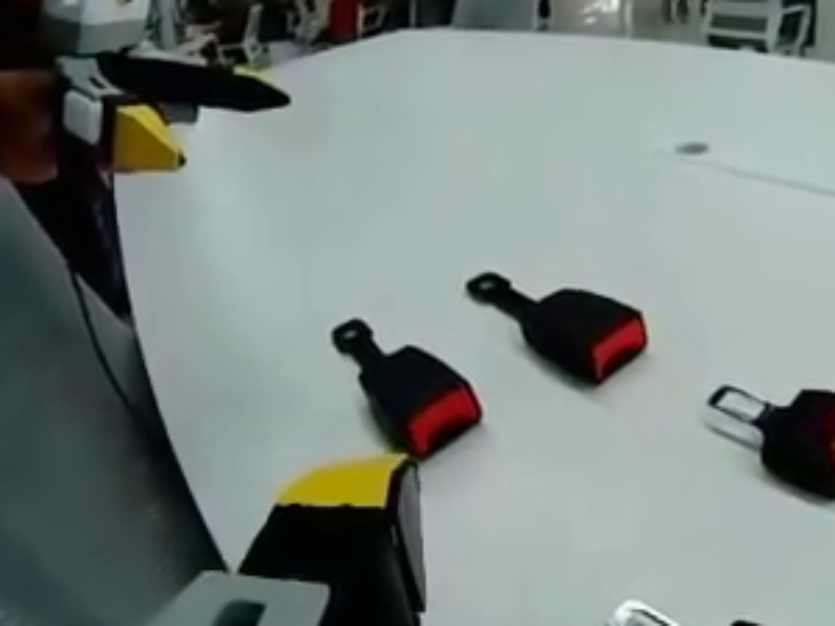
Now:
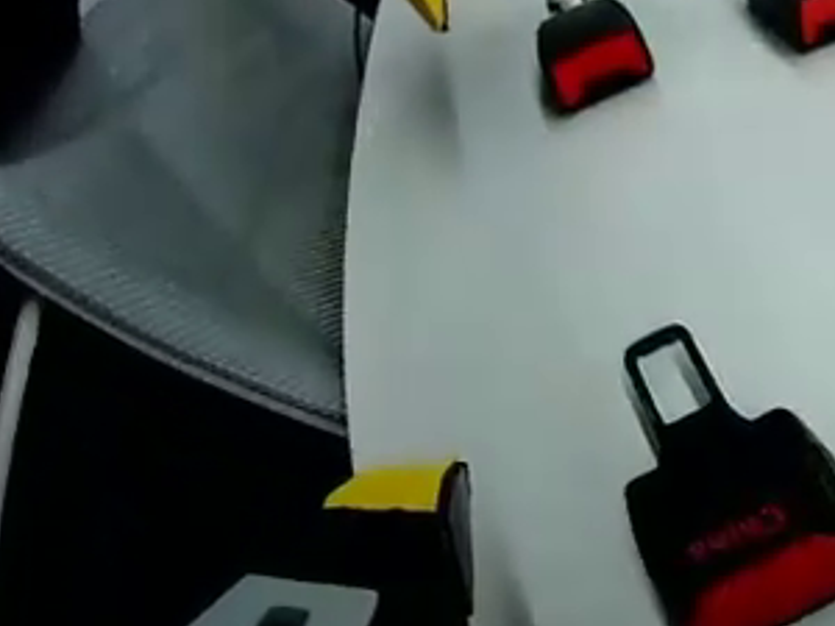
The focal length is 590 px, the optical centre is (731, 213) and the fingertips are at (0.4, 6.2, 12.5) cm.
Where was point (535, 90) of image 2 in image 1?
[376, 436]
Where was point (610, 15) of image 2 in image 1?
[433, 369]
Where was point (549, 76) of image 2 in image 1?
[402, 432]
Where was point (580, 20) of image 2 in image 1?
[404, 376]
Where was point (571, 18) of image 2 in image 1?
[391, 372]
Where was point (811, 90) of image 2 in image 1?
[612, 414]
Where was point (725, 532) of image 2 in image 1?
out of view
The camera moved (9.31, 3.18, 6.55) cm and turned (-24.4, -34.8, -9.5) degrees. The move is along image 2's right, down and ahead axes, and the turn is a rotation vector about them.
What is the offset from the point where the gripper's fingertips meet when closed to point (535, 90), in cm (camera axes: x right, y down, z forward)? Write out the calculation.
Same point in image 1: (376, 436)
Lens distortion: too large to triangulate
Depth by eye: about 30.5 cm
Right of the camera: about -10.7 cm
Down from the camera: about -6.7 cm
From the fingertips = (right, down, depth) - fingertips = (-10.7, -6.7, 30.5) - (0.4, 6.2, 12.5) = (-11.1, -12.9, 18.0) cm
Between the fingers? no
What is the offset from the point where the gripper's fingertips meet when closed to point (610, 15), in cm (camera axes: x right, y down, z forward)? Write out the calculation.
Same point in image 1: (433, 369)
Lens distortion: too large to triangulate
Depth by eye: about 27.7 cm
Right of the camera: about -6.0 cm
Down from the camera: about -9.8 cm
From the fingertips = (right, down, depth) - fingertips = (-6.0, -9.8, 27.7) - (0.4, 6.2, 12.5) = (-6.4, -16.0, 15.2) cm
Between the fingers? no
